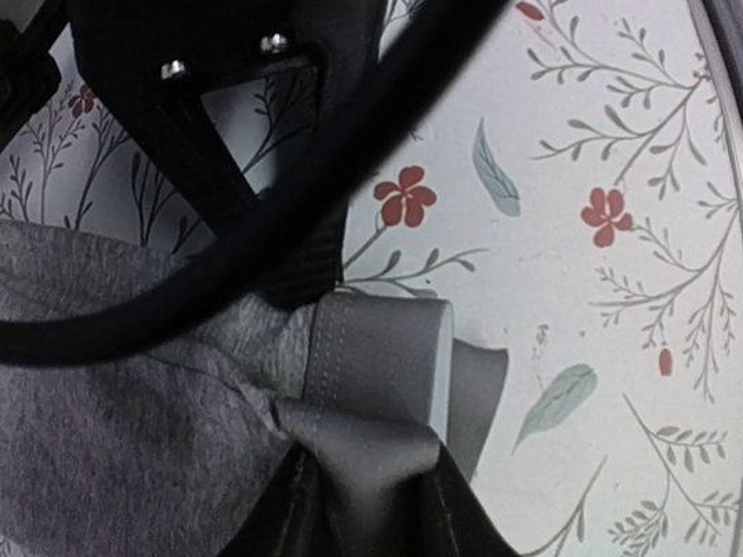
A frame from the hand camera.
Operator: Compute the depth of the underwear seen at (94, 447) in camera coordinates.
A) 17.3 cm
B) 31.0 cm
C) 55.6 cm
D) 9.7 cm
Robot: D
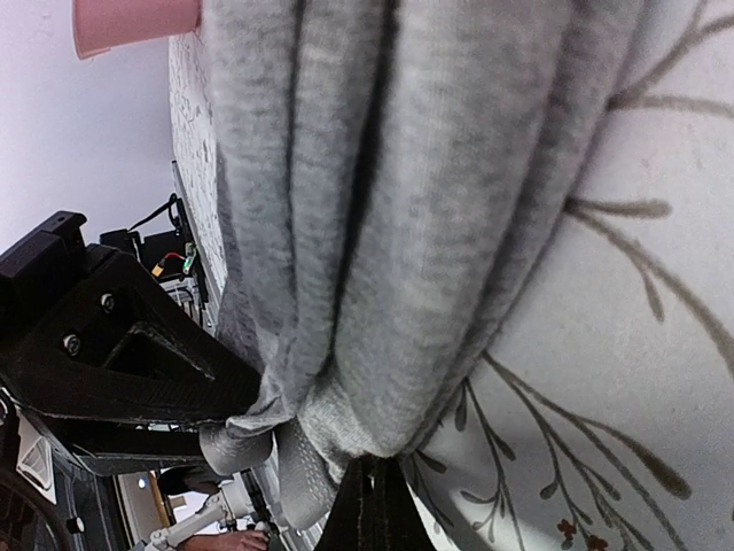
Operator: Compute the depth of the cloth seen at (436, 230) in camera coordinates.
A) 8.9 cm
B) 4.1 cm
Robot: B
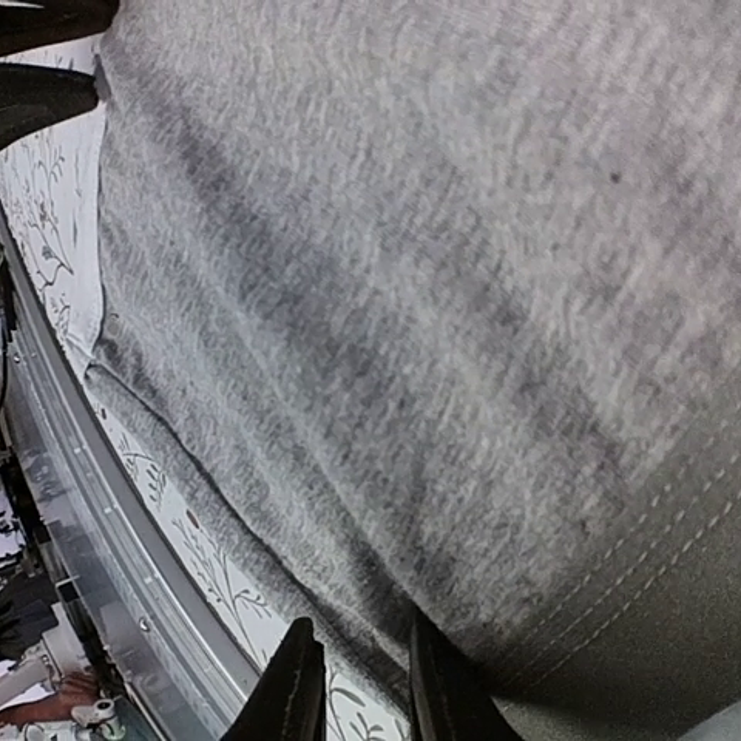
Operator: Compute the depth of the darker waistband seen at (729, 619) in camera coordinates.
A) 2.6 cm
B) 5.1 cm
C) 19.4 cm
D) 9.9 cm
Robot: B
